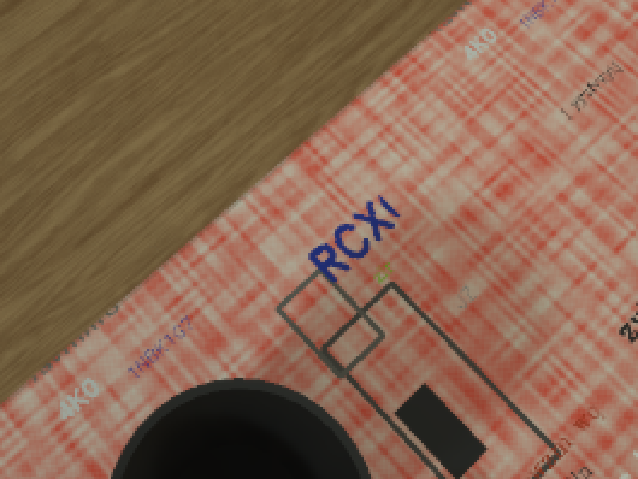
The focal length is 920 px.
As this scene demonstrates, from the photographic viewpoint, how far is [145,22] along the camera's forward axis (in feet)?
3.813

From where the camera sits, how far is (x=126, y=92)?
1.134 m

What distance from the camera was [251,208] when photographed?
0.374 meters

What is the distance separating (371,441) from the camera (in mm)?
355

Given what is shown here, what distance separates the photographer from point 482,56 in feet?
1.321
